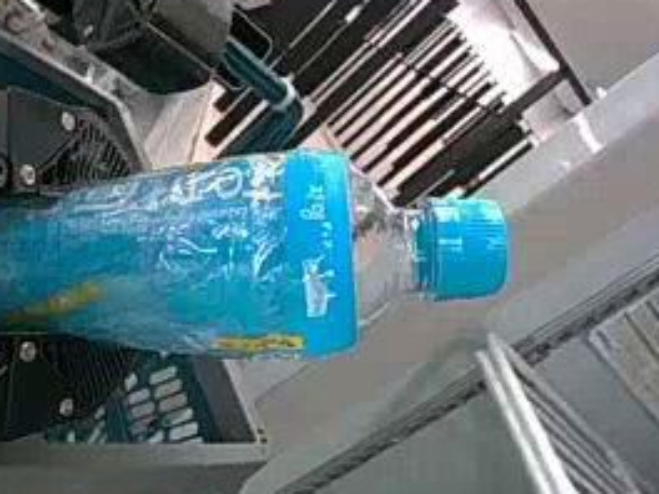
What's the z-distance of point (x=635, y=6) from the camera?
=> 128.8 inches, roughly.
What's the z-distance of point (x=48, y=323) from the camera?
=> 5.2 inches, roughly.
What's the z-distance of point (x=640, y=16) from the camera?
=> 129.2 inches, roughly.
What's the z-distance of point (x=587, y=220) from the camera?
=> 11.3 inches, roughly.
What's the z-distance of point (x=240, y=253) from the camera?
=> 4.5 inches, roughly.
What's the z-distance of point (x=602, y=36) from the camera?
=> 131.0 inches, roughly.
